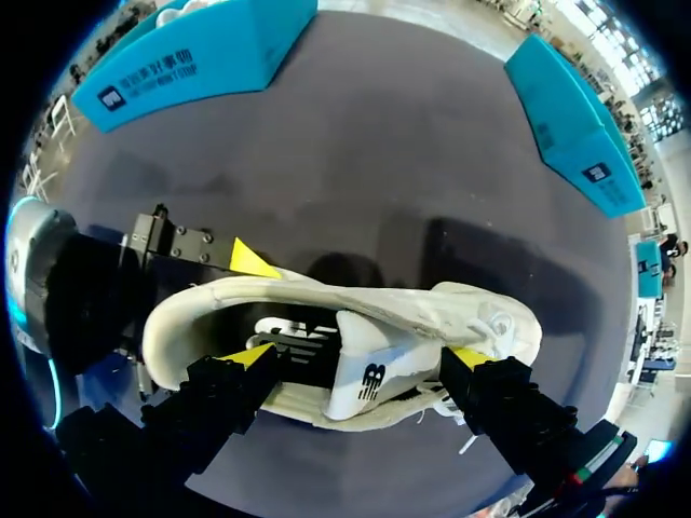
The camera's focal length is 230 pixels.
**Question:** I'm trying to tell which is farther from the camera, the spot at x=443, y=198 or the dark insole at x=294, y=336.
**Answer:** spot at x=443, y=198

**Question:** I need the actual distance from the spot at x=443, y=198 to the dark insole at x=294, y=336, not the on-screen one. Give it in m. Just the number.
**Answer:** 0.184

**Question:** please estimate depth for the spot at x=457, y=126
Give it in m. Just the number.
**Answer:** 0.226

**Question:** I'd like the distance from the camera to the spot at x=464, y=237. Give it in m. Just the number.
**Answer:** 0.210

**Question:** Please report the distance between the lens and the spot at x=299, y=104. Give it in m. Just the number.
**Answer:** 0.197

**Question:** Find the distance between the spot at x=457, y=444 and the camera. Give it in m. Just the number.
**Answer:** 0.188

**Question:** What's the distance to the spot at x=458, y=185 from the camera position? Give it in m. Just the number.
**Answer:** 0.215

